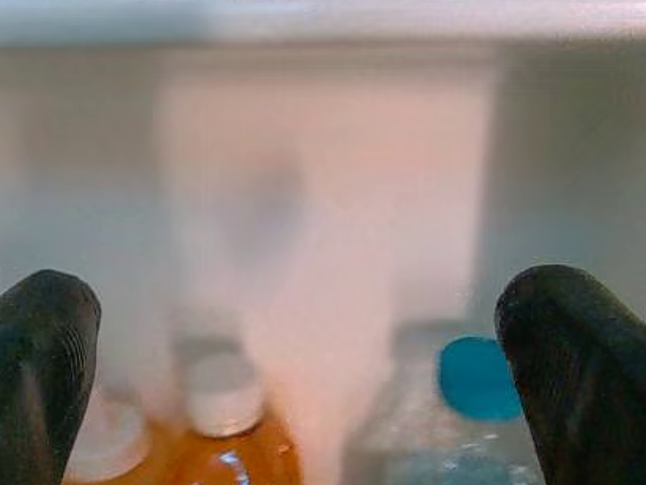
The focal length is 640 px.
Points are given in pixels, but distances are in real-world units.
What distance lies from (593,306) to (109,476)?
18.0cm

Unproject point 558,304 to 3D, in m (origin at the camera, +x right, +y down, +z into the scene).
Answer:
(0.031, 0.009, 0.089)

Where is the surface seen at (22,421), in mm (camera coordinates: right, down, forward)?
(-32, 19, 64)

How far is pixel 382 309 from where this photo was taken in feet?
0.716

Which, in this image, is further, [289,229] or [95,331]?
[289,229]

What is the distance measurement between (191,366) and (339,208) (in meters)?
0.083

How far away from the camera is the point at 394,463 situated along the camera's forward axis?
0.238 m

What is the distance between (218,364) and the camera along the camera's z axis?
0.693 ft

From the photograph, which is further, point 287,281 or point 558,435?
point 287,281

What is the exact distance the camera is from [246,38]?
0.129 m

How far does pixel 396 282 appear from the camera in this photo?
0.214 meters

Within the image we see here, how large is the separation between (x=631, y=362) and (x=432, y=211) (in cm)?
13.4

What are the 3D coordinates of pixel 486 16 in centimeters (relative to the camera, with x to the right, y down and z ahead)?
(2.9, -4.1, 12.0)

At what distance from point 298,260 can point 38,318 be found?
0.463 feet

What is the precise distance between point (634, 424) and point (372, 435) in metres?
0.174

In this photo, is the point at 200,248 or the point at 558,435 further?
the point at 200,248

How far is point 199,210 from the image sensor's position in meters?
0.212

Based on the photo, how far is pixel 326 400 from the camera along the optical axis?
0.234 metres

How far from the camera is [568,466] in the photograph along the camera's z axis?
8.3 cm

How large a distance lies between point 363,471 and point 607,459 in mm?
181

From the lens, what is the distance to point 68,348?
0.082 meters
